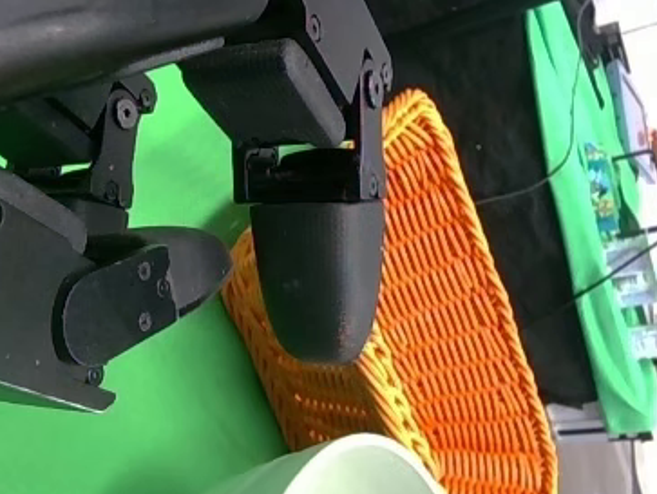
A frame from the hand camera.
What's the straight distance from point (585,424) over to point (471,482), in cm? -> 67.5
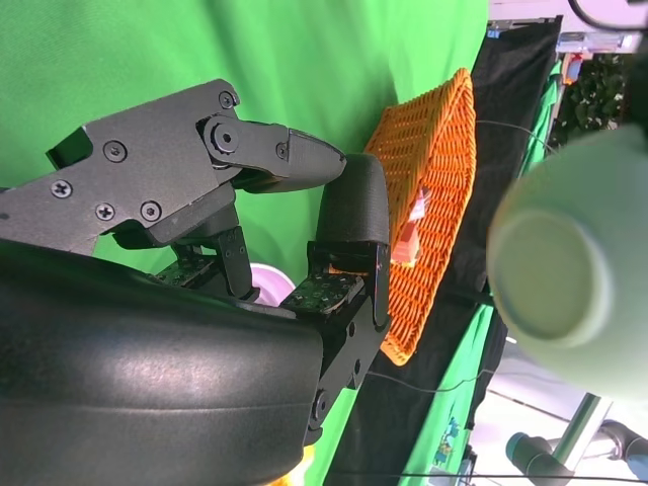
What's the straight distance from point (513,394) over to point (444,77), in cm? -> 151.4
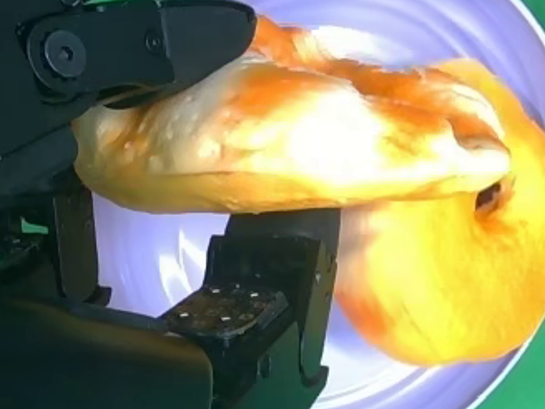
What's the straight distance from point (524,394) over to point (535,152), in cm? -> 11.9
